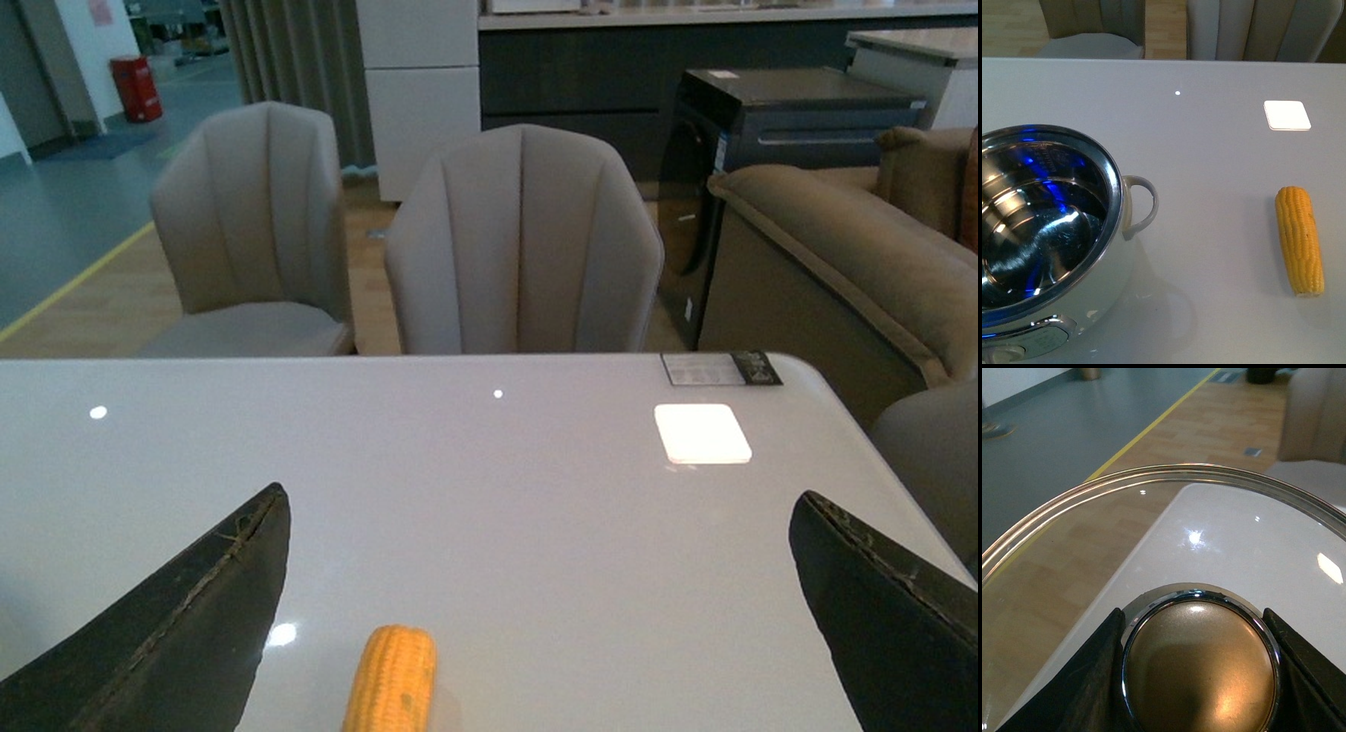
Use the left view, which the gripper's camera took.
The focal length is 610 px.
Operator: Between pixel (505, 473) and pixel (926, 588), which is at greater depth?
Robot: pixel (505, 473)
Operator: From the camera, how far is pixel (692, 469) in millimeters? Roughly is fine.
Robot: 628
Operator: Does the gap between the lens and pixel (455, 248) exceed 400mm?
Robot: yes
Operator: What's the distance from my viewpoint to pixel (631, 629) in millimeters? Roughly is fine.
Robot: 468
Operator: Given pixel (321, 232) and pixel (675, 368), return the one closer to the camera.
Robot: pixel (675, 368)
